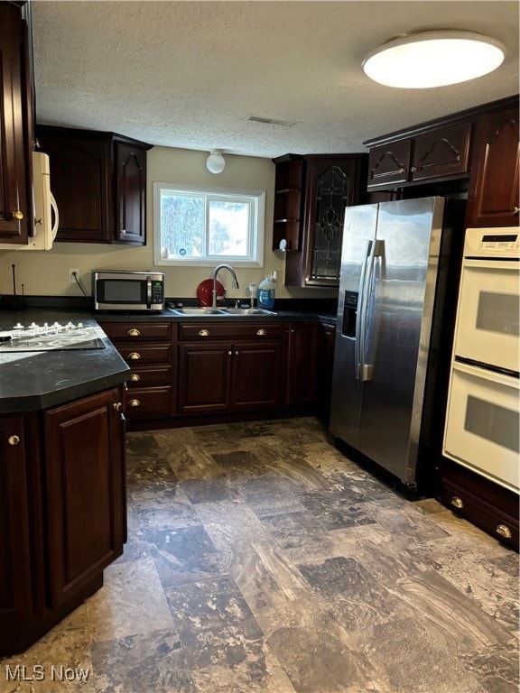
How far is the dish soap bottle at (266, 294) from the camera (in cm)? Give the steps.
Opposite edges: (267, 276), (266, 309)
Actual span ≈ 30.3 cm
Span in the image = √((267 − 266)² + (309 − 276)²) = 33 px
Focal length ≈ 510 px
Distance = focal length × actual span / span in the image = 510 × 30.3 / 33 = 468.3 cm
